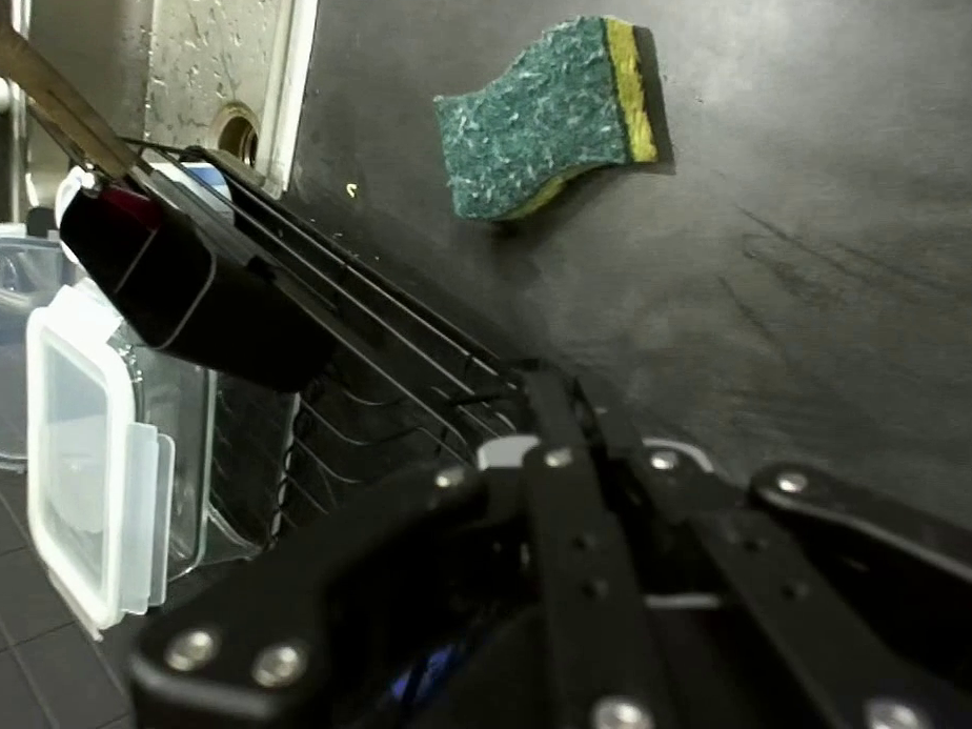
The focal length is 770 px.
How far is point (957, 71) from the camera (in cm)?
27.7
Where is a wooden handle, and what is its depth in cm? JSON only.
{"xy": [34, 77], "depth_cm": 28.7}
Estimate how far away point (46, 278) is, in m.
0.564
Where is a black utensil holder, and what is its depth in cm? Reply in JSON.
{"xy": [264, 333], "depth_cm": 37.8}
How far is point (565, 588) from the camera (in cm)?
8.9
